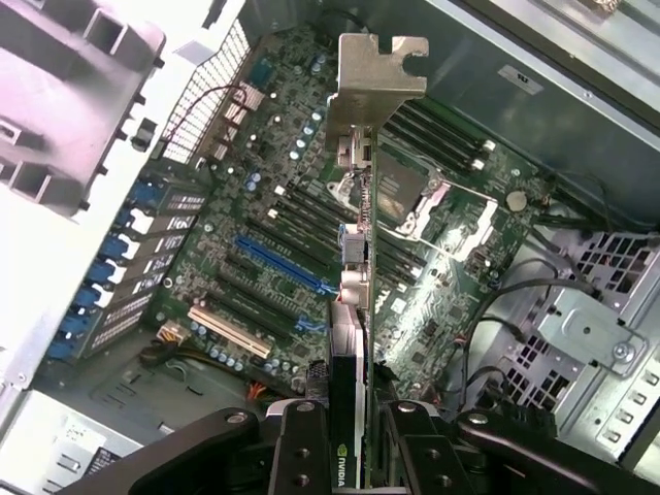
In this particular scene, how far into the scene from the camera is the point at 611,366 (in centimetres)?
32.5

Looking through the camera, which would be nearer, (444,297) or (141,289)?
(141,289)

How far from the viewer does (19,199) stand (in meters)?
0.402

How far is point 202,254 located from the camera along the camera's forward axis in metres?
0.393

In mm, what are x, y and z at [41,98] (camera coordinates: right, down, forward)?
(-278, -149, 388)

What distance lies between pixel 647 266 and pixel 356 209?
0.804ft

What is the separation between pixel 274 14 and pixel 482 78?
16.1cm

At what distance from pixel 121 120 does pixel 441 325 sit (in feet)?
1.230

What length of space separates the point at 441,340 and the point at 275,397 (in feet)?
0.563

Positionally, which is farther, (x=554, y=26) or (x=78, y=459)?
(x=554, y=26)

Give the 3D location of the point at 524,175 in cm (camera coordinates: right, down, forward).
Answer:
(18.9, -7.4, 39.1)

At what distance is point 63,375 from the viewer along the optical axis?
10.87 inches

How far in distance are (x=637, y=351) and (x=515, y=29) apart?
269 mm

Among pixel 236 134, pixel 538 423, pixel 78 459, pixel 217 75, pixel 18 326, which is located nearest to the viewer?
pixel 78 459

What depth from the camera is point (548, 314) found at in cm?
32.3

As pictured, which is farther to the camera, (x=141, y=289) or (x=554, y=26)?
(x=554, y=26)

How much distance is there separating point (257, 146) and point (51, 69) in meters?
0.199

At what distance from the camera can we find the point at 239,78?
34.8cm

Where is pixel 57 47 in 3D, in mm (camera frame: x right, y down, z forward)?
(-244, -183, 360)

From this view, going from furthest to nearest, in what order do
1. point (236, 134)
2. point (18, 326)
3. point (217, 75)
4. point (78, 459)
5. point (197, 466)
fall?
point (18, 326), point (236, 134), point (217, 75), point (78, 459), point (197, 466)

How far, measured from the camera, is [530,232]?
403mm

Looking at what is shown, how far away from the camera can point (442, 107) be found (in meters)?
0.381

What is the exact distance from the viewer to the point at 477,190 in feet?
1.282
